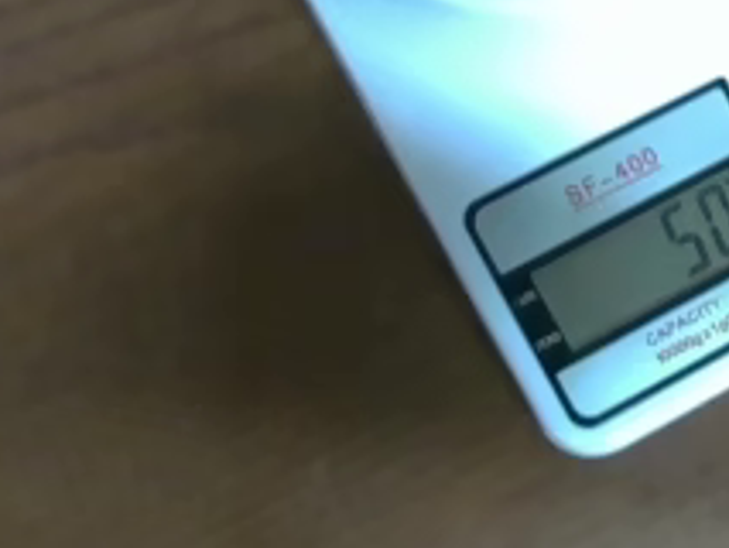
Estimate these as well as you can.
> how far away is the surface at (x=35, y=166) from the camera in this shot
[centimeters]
29.0
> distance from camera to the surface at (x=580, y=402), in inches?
9.3
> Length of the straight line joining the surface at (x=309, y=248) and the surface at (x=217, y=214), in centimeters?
2.3
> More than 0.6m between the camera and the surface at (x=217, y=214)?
Nope.
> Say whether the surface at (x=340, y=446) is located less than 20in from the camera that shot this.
Yep.
